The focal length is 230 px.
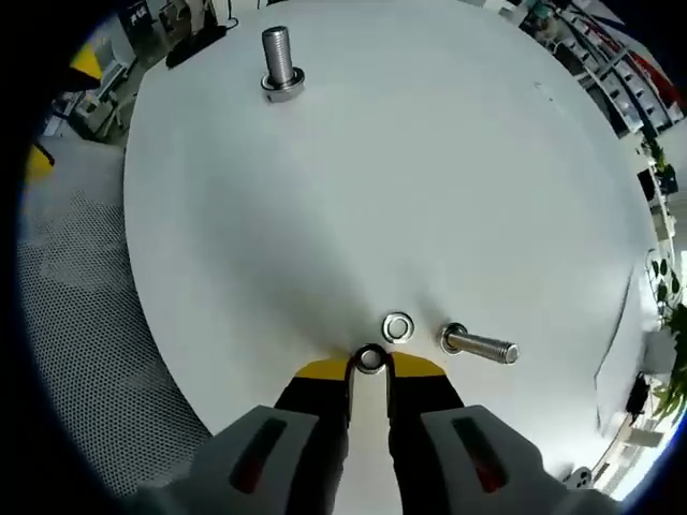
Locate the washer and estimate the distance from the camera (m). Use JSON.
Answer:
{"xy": [369, 361], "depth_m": 0.121}

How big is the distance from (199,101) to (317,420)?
0.273 m

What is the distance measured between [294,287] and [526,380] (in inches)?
7.59

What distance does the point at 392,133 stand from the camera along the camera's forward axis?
15.2 cm

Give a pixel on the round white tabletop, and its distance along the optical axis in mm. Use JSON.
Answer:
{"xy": [451, 161], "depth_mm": 152}

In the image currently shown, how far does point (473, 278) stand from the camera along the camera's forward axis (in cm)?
13.7

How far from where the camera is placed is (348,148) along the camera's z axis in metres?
0.146

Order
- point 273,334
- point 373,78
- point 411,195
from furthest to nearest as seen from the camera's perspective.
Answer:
point 373,78, point 411,195, point 273,334

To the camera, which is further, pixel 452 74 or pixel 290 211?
pixel 452 74

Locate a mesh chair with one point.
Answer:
(75, 322)

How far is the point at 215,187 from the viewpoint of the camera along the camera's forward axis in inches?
5.21

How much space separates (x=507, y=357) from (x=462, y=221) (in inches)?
3.88

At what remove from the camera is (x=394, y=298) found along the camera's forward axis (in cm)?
13.0

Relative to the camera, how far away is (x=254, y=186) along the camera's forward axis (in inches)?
5.31

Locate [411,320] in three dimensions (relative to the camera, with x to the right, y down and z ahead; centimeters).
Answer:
(3.0, 3.8, 12.8)

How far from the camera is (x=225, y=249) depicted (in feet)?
0.413

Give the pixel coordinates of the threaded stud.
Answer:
[278,60]

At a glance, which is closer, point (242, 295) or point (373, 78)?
point (242, 295)

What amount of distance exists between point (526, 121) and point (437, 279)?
0.235m

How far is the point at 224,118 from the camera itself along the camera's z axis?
143mm

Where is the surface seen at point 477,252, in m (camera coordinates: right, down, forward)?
(0.080, -0.002, 0.141)
